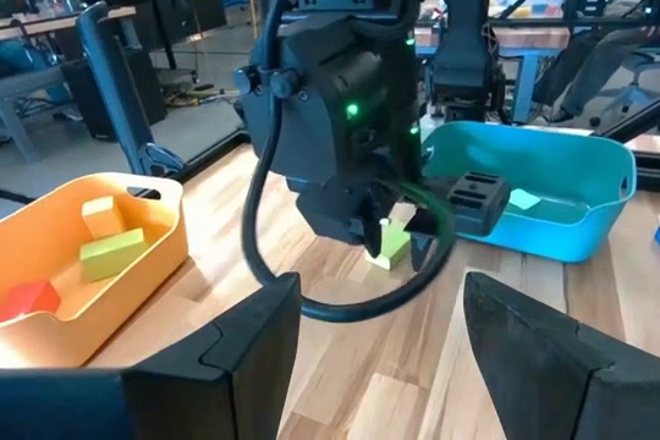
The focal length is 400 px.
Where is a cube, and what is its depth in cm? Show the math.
Pixel: (102, 215)
Edge pixels: (96, 199), (108, 235)
Span in pixels = sqrt((108 - 96)^2 + (235 - 199)^2) = 38 px
Real span: about 4.0 cm
Depth = focal length * real span / span in pixels = 400 * 4.0 / 38 = 42.1 cm
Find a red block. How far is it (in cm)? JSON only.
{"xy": [32, 297], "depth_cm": 34.7}
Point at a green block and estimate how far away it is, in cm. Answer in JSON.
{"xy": [108, 254], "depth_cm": 39.7}
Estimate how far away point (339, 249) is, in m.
0.427
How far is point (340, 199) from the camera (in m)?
0.255
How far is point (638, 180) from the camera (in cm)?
48.1
